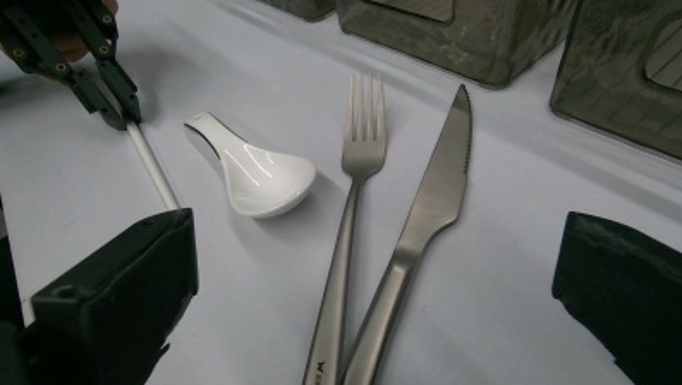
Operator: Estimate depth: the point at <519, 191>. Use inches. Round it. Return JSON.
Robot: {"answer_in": 7}
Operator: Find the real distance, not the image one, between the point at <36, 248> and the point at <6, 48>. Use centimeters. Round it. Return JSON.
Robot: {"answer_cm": 13}
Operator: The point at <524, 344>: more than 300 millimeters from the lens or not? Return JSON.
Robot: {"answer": false}
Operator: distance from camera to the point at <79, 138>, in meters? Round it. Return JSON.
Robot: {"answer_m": 0.27}
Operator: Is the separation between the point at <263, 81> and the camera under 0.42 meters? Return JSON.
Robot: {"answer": true}
